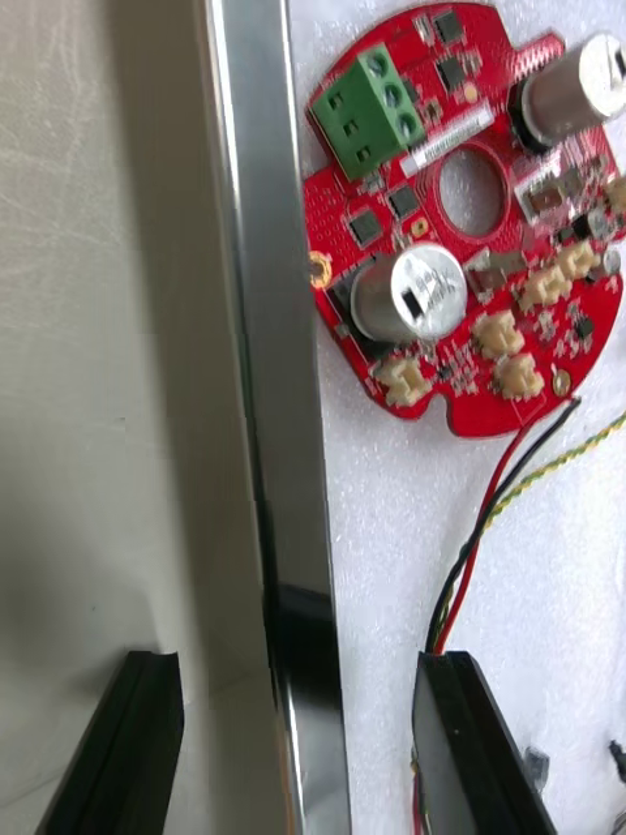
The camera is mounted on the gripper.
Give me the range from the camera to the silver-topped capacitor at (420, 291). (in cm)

8.4 cm

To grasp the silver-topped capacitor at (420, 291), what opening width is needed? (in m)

0.020 m

